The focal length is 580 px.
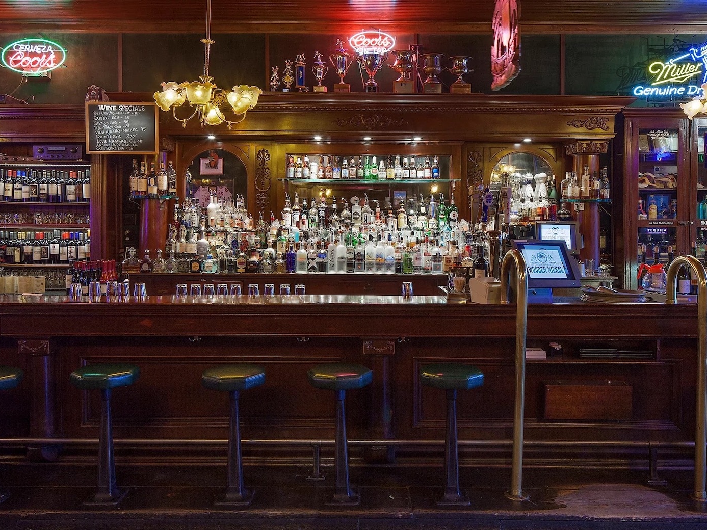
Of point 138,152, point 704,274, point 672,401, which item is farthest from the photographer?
point 138,152

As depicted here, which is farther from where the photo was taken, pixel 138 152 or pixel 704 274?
pixel 138 152

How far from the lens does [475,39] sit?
21.1ft

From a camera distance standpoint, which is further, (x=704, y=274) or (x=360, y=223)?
(x=360, y=223)

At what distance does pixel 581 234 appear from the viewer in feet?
19.7

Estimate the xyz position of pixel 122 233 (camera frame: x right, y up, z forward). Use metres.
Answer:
(-2.55, 0.35, 6.51)

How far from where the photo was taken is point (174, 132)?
6.04 meters

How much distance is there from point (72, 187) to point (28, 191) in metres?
0.45

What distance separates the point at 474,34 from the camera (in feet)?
21.1

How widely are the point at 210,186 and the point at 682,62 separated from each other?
17.3 feet

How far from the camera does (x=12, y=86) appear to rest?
6604 millimetres

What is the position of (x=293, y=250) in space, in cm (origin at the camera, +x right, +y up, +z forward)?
(-61, 15, 595)

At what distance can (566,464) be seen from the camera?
3.16 m

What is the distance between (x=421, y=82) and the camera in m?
6.27

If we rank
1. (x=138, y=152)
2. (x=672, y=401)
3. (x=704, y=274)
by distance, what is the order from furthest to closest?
(x=138, y=152) > (x=672, y=401) > (x=704, y=274)

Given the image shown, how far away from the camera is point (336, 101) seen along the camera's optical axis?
5855 mm

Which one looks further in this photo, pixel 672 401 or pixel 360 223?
pixel 360 223

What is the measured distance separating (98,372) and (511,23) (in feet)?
9.63

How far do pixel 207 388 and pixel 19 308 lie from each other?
1.25 m

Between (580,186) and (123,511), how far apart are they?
5094 millimetres

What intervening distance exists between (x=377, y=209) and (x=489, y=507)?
380cm

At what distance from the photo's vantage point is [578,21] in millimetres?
6268

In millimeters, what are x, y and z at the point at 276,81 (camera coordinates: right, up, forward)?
(-817, 1938, 6186)
